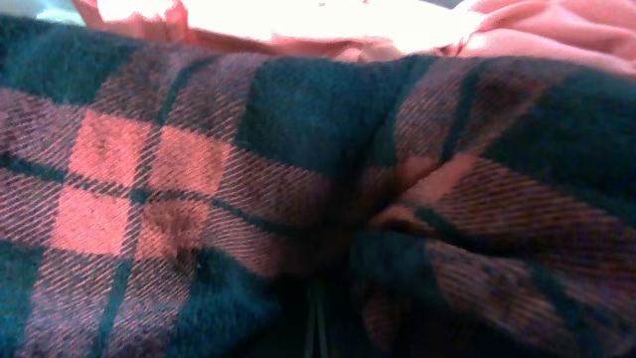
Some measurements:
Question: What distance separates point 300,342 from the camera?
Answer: ~5.7cm.

